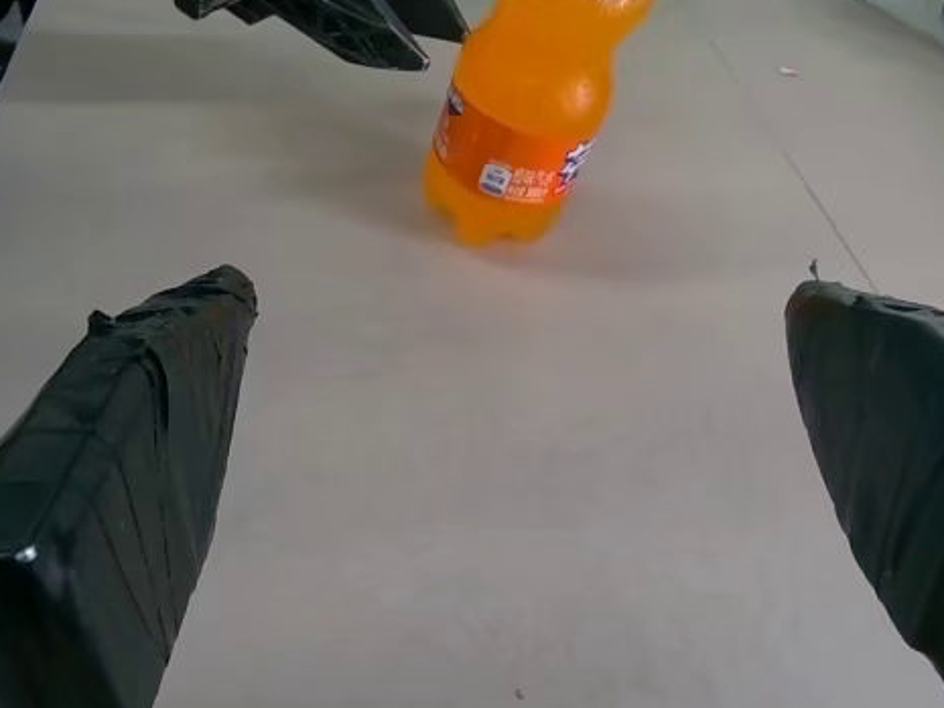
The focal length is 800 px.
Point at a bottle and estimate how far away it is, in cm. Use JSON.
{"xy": [538, 65], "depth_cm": 27.0}
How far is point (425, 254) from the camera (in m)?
0.327
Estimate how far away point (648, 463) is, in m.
0.271
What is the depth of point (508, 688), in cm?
21.5
